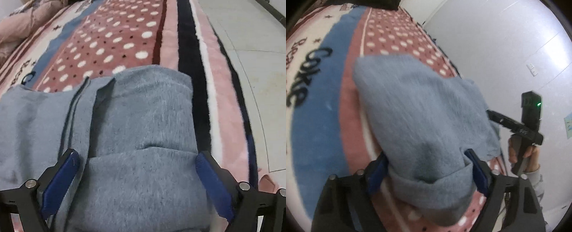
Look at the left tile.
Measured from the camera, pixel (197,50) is 21.8 centimetres away.
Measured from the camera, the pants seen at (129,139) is 11.9 centimetres away.
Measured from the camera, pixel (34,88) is 28.9 centimetres away.
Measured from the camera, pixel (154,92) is 13.2 centimetres away.
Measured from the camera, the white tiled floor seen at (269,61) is 78.2 centimetres away.
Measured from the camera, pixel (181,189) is 9.0 centimetres away.
